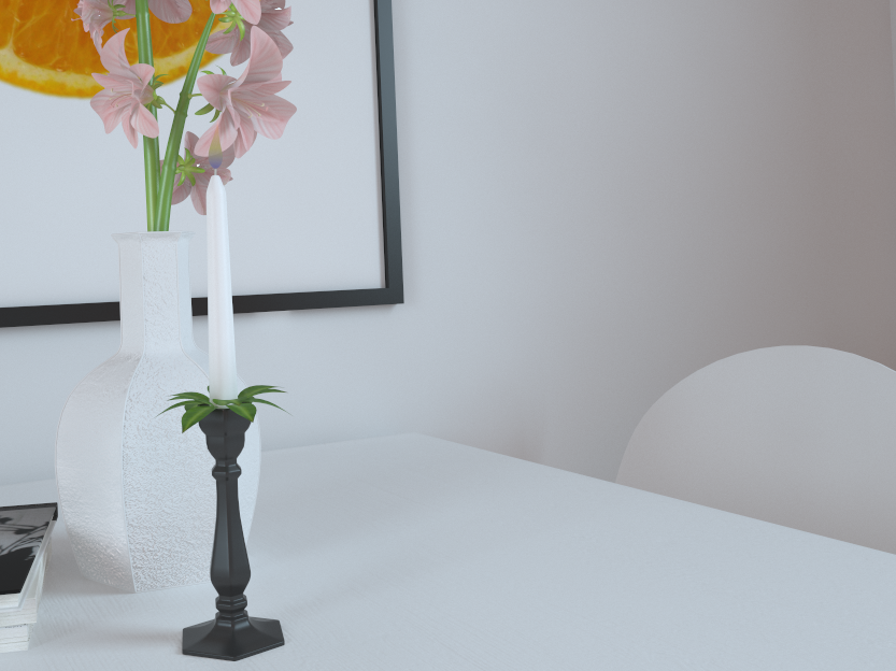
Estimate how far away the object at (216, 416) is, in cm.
55.0
